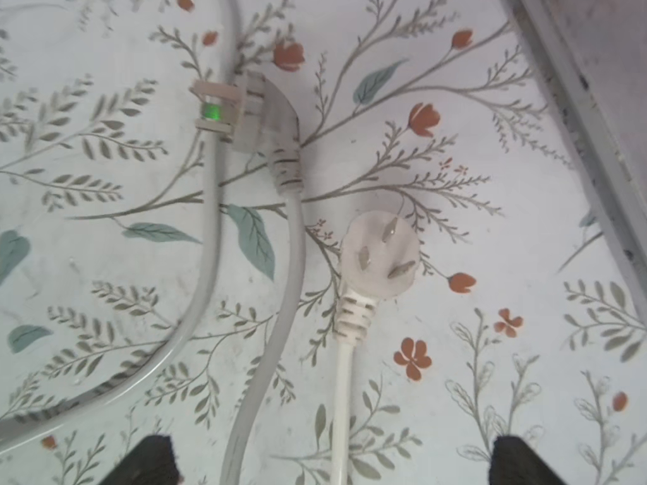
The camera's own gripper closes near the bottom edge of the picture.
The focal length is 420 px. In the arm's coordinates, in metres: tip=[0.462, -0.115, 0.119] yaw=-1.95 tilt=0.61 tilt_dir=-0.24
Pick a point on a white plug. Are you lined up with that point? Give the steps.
White plug: at (379, 256)
Going straight down, the gripper lands at: (354, 372)
Gap right in the image ≈ 0.011 m
Gap up in the image ≈ 0.048 m
Image right, in the arm's axes = (cos(yaw), sin(yaw)) = (cos(-1.95), sin(-1.95)) = (-0.370, -0.929)
Image up, in the arm's axes = (-sin(yaw), cos(yaw)) = (0.929, -0.370)
Move = gap right × image right + gap up × image up = 0.011 × (-0.370, -0.929) + 0.048 × (0.929, -0.370) = (0.041, -0.028) m
Target = tip + move = (0.462, -0.115) + (0.041, -0.028) = (0.503, -0.143) m
Length of the move = √(0.041² + (-0.028)²) = 0.050 m
Lined up (within 0.02 m)? 0.050 ≥ 0.02, so no
